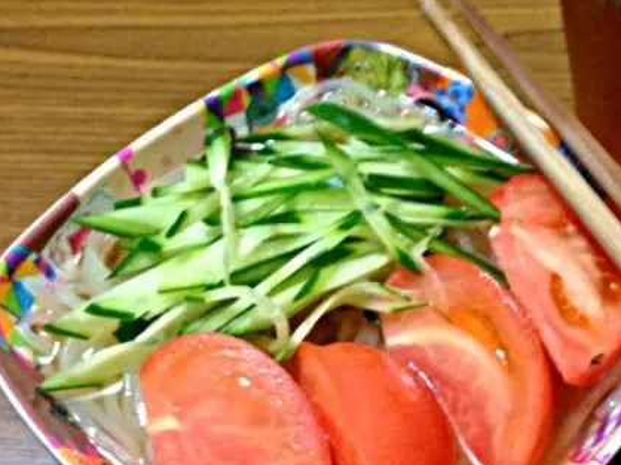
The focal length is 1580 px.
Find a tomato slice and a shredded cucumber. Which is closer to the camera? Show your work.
Tomato slice: pixel (238, 450), depth: about 36.3 cm
Shredded cucumber: pixel (278, 236), depth: about 41.8 cm
Comparison: 36.3 < 41.8
Closer to the camera: tomato slice
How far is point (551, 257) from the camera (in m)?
0.40
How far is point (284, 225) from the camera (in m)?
0.42
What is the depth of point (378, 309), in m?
0.40
